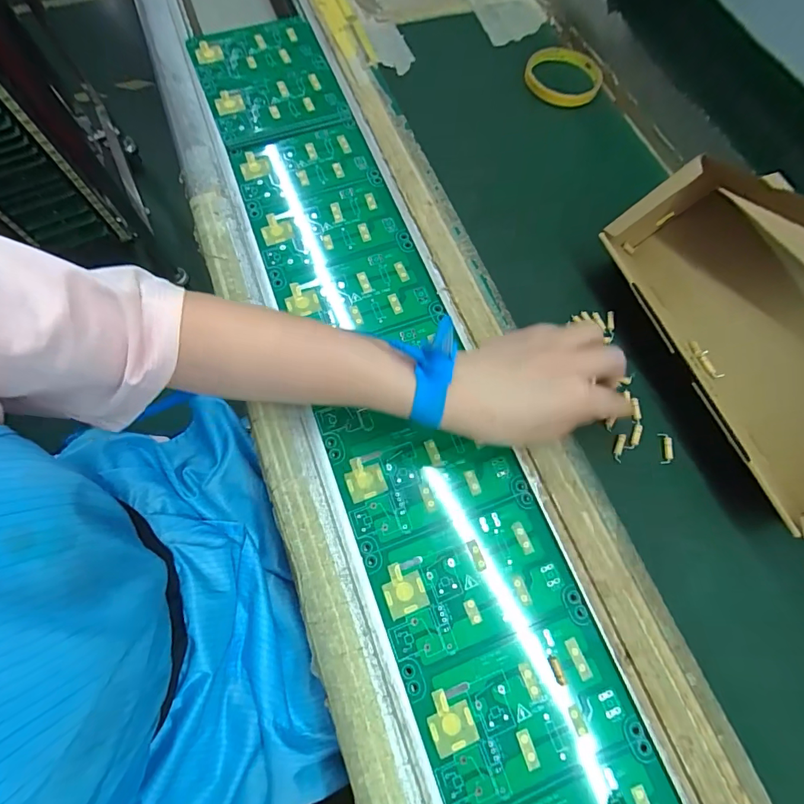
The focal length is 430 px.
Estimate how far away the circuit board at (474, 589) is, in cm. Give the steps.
Edges: (429, 467), (429, 666)
Real span: about 14.3 cm
Apparent span = 666 - 467 = 199 px
Depth = focal length * real span / apparent span = 430 * 14.3 / 199 = 30.9 cm
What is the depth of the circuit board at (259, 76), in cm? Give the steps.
Edges: (205, 97), (328, 63)
Real span: about 14.1 cm
Apparent span = sqrt((328 - 205)^2 + (97 - 63)^2) = 128 px
Depth = focal length * real span / apparent span = 430 * 14.1 / 128 = 47.4 cm
